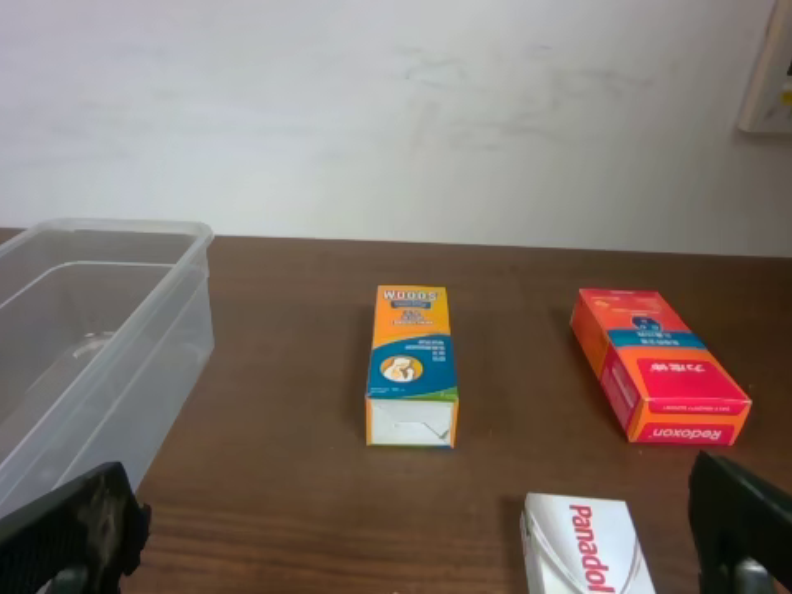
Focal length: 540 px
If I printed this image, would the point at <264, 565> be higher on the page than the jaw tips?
No.
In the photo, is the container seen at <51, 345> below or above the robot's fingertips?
Above.
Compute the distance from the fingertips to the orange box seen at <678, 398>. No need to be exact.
Around 29 cm.
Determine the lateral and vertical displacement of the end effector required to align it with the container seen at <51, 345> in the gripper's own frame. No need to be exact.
26 cm left and 13 cm down.
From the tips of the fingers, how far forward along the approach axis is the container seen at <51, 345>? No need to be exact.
Around 28 cm.
